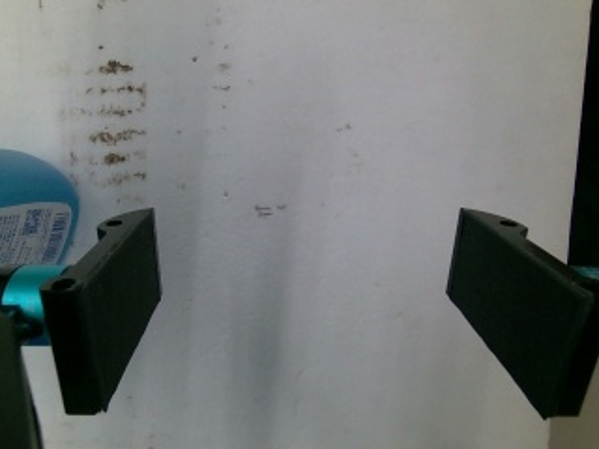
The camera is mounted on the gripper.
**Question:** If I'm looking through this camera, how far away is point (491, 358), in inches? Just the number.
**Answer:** 9.0

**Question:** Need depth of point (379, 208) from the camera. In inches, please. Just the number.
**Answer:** 8.5

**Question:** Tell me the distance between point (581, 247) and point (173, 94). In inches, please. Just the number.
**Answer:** 13.6

